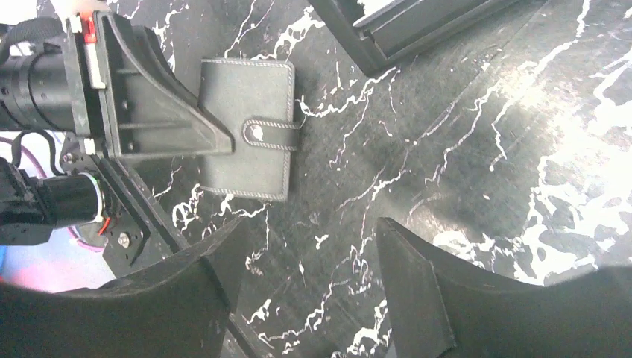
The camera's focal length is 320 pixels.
1. Tell me whether the jaws would still fall short of the holder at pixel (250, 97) once pushed 200 millimetres along their axis. True or false?
False.
2. Tell me the sideways offset of the holder relative to the end effector. Report lengths in mm.
45 millimetres to the left.
